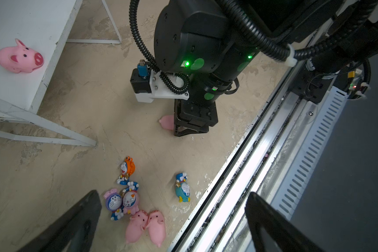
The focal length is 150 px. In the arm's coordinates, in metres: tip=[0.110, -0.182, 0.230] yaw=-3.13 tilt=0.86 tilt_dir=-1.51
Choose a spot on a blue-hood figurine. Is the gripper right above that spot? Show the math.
Blue-hood figurine: pixel (182, 188)
Going straight down, the gripper lands at: (179, 188)
Offset right in the image ≈ 0.007 m
Offset up in the image ≈ 0.001 m
Image right, in the arm's axes = (cos(yaw), sin(yaw)) = (cos(-3.13), sin(-3.13)) = (-1.000, -0.012)
Image up, in the arm's axes = (-sin(yaw), cos(yaw)) = (0.012, -1.000)
Move = offset right × image right + offset up × image up = 0.007 × (-1.000, -0.012) + 0.001 × (0.012, -1.000) = (-0.007, -0.001) m
Target = tip + move = (0.110, -0.182) + (-0.007, -0.001) = (0.103, -0.183) m
Distance to move = √((-0.007)² + (-0.001)²) = 0.007 m
Lined up (within 0.02 m)? 0.007 < 0.02, so yes
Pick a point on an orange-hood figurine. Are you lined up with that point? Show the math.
Orange-hood figurine: pixel (127, 169)
Going straight down, the gripper lands at: (179, 188)
Offset right in the image ≈ -0.102 m
Offset up in the image ≈ 0.033 m
Image right, in the arm's axes = (cos(yaw), sin(yaw)) = (cos(-3.13), sin(-3.13)) = (-1.000, -0.012)
Image up, in the arm's axes = (-sin(yaw), cos(yaw)) = (0.012, -1.000)
Move = offset right × image right + offset up × image up = -0.102 × (-1.000, -0.012) + 0.033 × (0.012, -1.000) = (0.102, -0.032) m
Target = tip + move = (0.110, -0.182) + (0.102, -0.032) = (0.212, -0.214) m
Distance to move = √(0.102² + (-0.032)²) = 0.107 m
Lined up (within 0.02 m)? 0.107 ≥ 0.02, so no
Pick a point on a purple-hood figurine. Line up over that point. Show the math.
Purple-hood figurine: pixel (113, 200)
Going straight down, the gripper lands at: (179, 188)
Offset right in the image ≈ -0.122 m
Offset up in the image ≈ -0.019 m
Image right, in the arm's axes = (cos(yaw), sin(yaw)) = (cos(-3.13), sin(-3.13)) = (-1.000, -0.012)
Image up, in the arm's axes = (-sin(yaw), cos(yaw)) = (0.012, -1.000)
Move = offset right × image right + offset up × image up = -0.122 × (-1.000, -0.012) + (-0.019) × (0.012, -1.000) = (0.122, 0.020) m
Target = tip + move = (0.110, -0.182) + (0.122, 0.020) = (0.232, -0.162) m
Distance to move = √(0.122² + 0.020²) = 0.124 m
Lined up before the move (within 0.02 m)? 0.124 ≥ 0.02, so no
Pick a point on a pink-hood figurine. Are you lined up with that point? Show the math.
Pink-hood figurine: pixel (129, 200)
Going straight down, the gripper lands at: (179, 188)
Offset right in the image ≈ -0.092 m
Offset up in the image ≈ -0.017 m
Image right, in the arm's axes = (cos(yaw), sin(yaw)) = (cos(-3.13), sin(-3.13)) = (-1.000, -0.012)
Image up, in the arm's axes = (-sin(yaw), cos(yaw)) = (0.012, -1.000)
Move = offset right × image right + offset up × image up = -0.092 × (-1.000, -0.012) + (-0.017) × (0.012, -1.000) = (0.092, 0.018) m
Target = tip + move = (0.110, -0.182) + (0.092, 0.018) = (0.202, -0.164) m
Distance to move = √(0.092² + 0.018²) = 0.094 m
Lined up (within 0.02 m)? 0.094 ≥ 0.02, so no
